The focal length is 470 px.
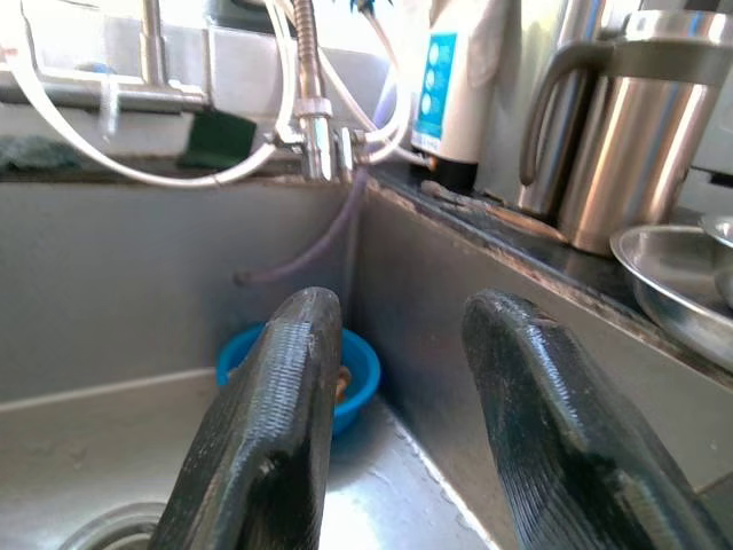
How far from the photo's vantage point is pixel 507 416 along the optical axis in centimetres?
7.7

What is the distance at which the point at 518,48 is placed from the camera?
15.66 inches

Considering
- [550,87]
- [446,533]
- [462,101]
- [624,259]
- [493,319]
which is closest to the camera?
[493,319]

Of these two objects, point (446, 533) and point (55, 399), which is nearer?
point (446, 533)

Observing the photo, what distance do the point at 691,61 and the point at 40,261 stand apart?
20.27 inches

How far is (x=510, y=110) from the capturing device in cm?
41.0

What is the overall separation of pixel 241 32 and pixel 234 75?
4.0 cm

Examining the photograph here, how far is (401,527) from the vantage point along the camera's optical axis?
37.1cm

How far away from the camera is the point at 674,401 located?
0.226 m

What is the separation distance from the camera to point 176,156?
455 millimetres

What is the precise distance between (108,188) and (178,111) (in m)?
0.091

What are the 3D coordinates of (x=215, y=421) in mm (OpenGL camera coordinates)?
(-21, -20, -62)

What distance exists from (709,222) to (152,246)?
0.433 m

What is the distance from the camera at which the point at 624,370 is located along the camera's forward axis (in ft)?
0.815

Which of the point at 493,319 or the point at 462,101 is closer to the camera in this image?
the point at 493,319

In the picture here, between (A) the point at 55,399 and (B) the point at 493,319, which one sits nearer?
(B) the point at 493,319

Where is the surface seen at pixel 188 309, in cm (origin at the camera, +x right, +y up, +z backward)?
(-18.8, -4.0, -47.5)

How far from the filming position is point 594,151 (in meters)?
0.326

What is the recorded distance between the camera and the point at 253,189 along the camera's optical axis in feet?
1.489

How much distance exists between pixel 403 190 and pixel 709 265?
0.873ft

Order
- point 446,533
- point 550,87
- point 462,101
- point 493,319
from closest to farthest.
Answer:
point 493,319, point 550,87, point 446,533, point 462,101

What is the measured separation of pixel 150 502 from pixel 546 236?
384 mm

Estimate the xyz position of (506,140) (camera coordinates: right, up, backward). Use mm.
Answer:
(121, 117, -412)
